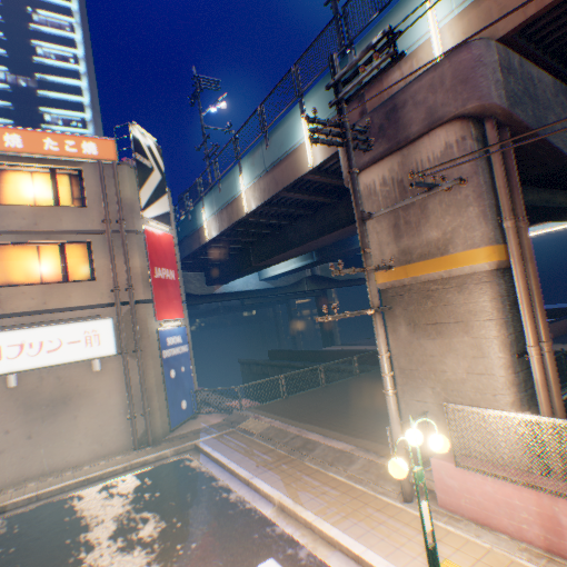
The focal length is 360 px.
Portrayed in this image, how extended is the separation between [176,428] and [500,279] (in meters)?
13.7

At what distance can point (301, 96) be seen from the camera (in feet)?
43.1

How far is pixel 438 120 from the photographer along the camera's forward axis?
8127 millimetres

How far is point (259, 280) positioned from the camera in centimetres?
3472

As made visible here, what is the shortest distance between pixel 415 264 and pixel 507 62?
15.0 feet

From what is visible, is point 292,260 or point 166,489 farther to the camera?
point 292,260

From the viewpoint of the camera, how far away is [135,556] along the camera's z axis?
7.12 meters

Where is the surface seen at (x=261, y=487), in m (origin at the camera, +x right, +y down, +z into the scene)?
(-0.58, 5.28, 9.01)

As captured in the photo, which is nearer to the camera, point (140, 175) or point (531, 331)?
point (531, 331)

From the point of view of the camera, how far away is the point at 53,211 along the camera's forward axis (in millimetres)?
13300

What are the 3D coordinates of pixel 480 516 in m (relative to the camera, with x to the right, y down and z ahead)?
(3.57, 4.24, 6.55)

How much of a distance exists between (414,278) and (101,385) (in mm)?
11815

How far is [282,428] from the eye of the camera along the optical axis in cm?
1278

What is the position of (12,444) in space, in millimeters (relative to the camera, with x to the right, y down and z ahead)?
(-9273, 5495, 11477)

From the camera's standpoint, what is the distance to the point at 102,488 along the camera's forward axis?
10.6 m

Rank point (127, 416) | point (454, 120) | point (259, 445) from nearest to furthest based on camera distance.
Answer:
1. point (454, 120)
2. point (259, 445)
3. point (127, 416)

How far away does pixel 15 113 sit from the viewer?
36.9m

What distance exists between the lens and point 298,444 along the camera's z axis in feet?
37.2

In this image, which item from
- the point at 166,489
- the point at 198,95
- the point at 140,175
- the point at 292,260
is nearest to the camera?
the point at 166,489

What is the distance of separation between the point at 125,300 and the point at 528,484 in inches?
536

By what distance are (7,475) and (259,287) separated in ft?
80.6

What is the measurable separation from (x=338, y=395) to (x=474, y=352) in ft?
31.5

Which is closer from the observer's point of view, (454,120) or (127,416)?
(454,120)
